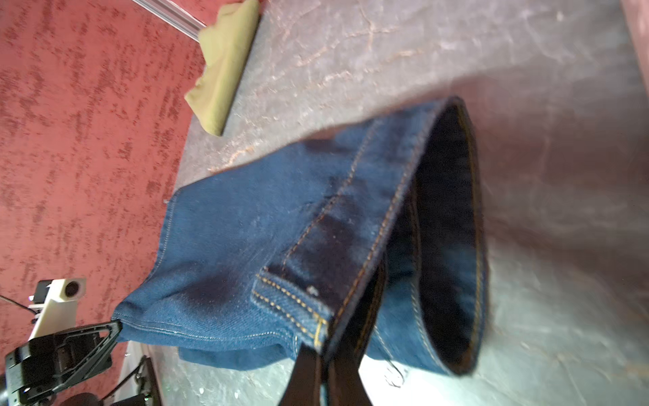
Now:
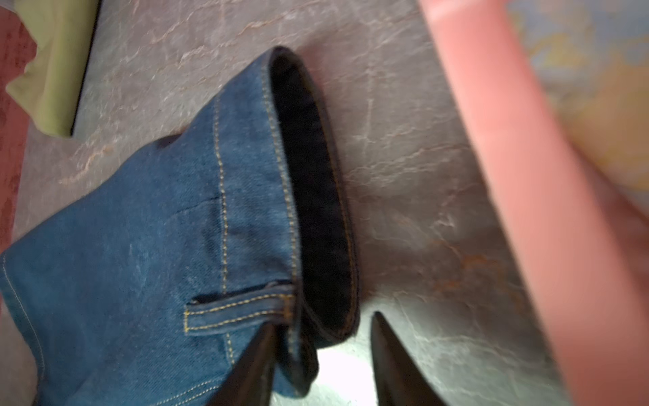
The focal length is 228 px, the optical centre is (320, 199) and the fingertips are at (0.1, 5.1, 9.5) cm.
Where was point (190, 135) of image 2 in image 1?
[340, 149]
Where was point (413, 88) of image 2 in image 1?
[617, 132]
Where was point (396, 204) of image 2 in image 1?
[575, 258]
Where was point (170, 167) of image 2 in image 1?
[315, 168]
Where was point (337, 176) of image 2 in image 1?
[478, 217]
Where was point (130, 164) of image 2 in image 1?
[278, 156]
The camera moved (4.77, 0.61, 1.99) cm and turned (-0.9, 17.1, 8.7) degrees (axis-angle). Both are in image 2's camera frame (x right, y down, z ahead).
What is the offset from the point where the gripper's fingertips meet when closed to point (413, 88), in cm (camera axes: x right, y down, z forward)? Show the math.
In image 1: (617, 132)
Lens distortion: small
Corrected for the turn = (617, 132) rotated by (0.9, -17.1, -8.7) degrees = (474, 116)
Disparity in x = 474 - 413 = 61 px
Pixels from centre = 474 - 320 = 154 px
Depth = (focal length * move right - pixels from centre * move ahead) / disparity = (228 * 4.77 - 154 * 1.99) / 61 = (1087.56 - 306.46) / 61 = 781.1 / 61 = 12.8 cm
Right of the camera: about 5.3 cm
Down from the camera: about -5.8 cm
Offset = (right, down, depth) - fingertips = (5.3, -5.8, 12.8) - (0.1, 5.1, 9.5) = (5.2, -10.9, 3.3) cm
Between the fingers? no
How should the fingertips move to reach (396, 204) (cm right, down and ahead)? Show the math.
In image 1: (575, 258)
Lens distortion: small
Corrected for the turn = (575, 258) rotated by (0.9, -17.1, -8.7) degrees = (461, 216)
Disparity in x = 461 - 396 = 65 px
Pixels from centre = 461 - 320 = 141 px
Depth = (focal length * move right - pixels from centre * move ahead) / disparity = (228 * 4.77 - 141 * 1.99) / 65 = (1087.56 - 280.59) / 65 = 806.97 / 65 = 12.4 cm
Right of the camera = (x - centre x) * depth / focal length = (396 - 320) * 12.4 / 228 = 4.1 cm
Down from the camera = (y - centre y) * depth / focal length = (204 - 199) * 12.4 / 228 = 0.3 cm
Offset = (right, down, depth) - fingertips = (4.1, 0.3, 12.4) - (0.1, 5.1, 9.5) = (4.0, -4.8, 2.9) cm
Between the fingers? no
